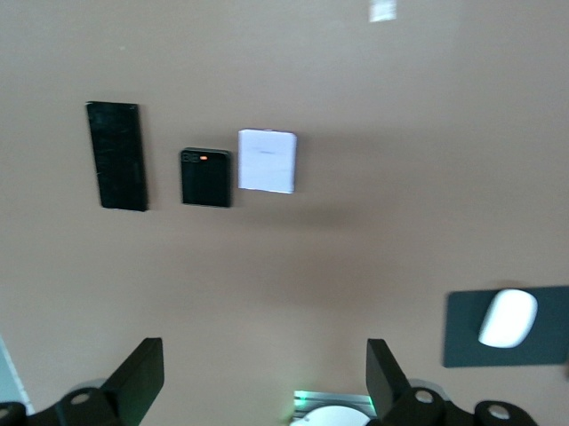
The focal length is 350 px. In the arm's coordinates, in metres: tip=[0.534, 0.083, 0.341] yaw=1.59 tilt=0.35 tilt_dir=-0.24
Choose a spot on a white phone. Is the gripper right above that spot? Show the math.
White phone: at (268, 160)
Where the gripper would land: (302, 157)
Error right in the picture ≈ -0.047 m
Error up in the picture ≈ -0.002 m
Picture right, in the arm's axes = (cos(yaw), sin(yaw)) = (cos(1.59), sin(1.59)) = (-0.019, 1.000)
Picture up, in the arm's axes = (-sin(yaw), cos(yaw)) = (-1.000, -0.019)
Move = error right × picture right + error up × picture up = -0.047 × (-0.019, 1.000) + (-0.002) × (-1.000, -0.019) = (0.003, -0.047) m
Target = tip + move = (0.534, 0.083) + (0.003, -0.047) = (0.537, 0.036) m
Length of the move = √(0.003² + (-0.047)²) = 0.047 m
Lined up (within 0.02 m)? 0.047 ≥ 0.02, so no
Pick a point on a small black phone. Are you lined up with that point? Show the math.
Small black phone: at (205, 176)
Where the gripper would land: (302, 157)
Error right in the picture ≈ -0.136 m
Error up in the picture ≈ -0.024 m
Picture right, in the arm's axes = (cos(yaw), sin(yaw)) = (cos(1.59), sin(1.59)) = (-0.019, 1.000)
Picture up, in the arm's axes = (-sin(yaw), cos(yaw)) = (-1.000, -0.019)
Move = error right × picture right + error up × picture up = -0.136 × (-0.019, 1.000) + (-0.024) × (-1.000, -0.019) = (0.027, -0.136) m
Target = tip + move = (0.534, 0.083) + (0.027, -0.136) = (0.561, -0.053) m
Length of the move = √(0.027² + (-0.136)²) = 0.139 m
Lined up (within 0.02 m)? 0.139 ≥ 0.02, so no
